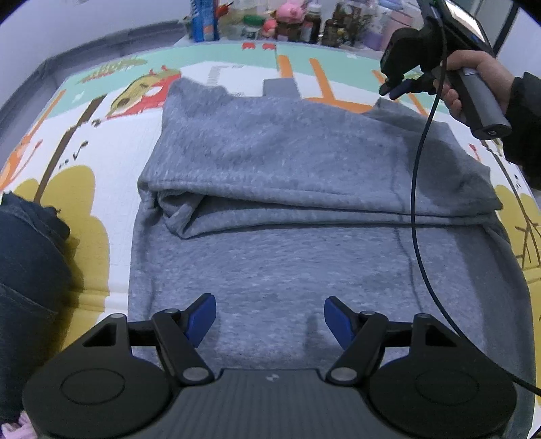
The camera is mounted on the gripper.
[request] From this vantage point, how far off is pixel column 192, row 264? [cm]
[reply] approx. 22 cm
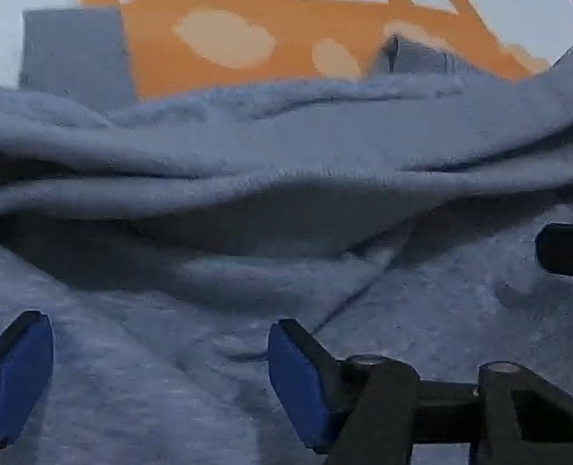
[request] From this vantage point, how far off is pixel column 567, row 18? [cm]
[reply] approx. 50 cm
